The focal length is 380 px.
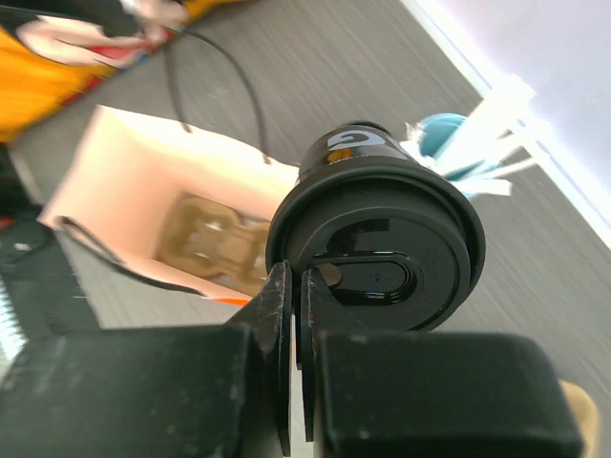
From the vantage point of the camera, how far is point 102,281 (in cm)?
55.0

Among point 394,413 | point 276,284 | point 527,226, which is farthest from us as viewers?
point 527,226

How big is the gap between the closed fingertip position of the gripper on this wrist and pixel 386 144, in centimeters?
6.8

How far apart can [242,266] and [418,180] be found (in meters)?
0.439

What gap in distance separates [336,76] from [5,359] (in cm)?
65.9

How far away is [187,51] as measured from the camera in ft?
2.124

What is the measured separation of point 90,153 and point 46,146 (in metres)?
0.376

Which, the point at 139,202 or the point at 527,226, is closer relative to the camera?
the point at 139,202

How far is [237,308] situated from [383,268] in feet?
1.426

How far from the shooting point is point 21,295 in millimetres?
541

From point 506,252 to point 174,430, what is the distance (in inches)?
24.48

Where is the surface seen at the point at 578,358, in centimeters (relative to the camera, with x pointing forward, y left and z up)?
(52.8, -38.7, -18.5)

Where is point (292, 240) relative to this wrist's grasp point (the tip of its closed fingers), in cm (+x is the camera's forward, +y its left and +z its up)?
(-0.8, 0.3, 1.3)

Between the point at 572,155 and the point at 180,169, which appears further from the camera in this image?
the point at 572,155

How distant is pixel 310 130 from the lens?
2.007 ft

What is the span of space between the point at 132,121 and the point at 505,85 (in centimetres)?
37.8

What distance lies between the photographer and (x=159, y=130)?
0.335 meters

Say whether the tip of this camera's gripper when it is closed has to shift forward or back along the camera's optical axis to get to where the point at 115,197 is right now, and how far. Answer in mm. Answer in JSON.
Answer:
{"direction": "forward", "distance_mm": 233}

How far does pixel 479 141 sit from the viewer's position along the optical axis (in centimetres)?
43.6

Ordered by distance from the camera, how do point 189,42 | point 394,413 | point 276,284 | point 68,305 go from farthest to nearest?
1. point 189,42
2. point 68,305
3. point 276,284
4. point 394,413

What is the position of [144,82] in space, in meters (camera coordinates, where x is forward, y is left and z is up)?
(0.632, 0.277, 0.249)

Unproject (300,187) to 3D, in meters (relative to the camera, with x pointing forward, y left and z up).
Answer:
(0.140, 0.003, 0.015)

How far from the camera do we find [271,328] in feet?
0.268

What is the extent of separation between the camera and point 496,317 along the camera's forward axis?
1.776ft

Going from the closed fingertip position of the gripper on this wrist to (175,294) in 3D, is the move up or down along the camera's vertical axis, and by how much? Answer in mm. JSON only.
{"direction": "down", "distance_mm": 78}

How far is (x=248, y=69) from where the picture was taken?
0.639 meters

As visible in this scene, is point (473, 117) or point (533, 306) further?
point (533, 306)
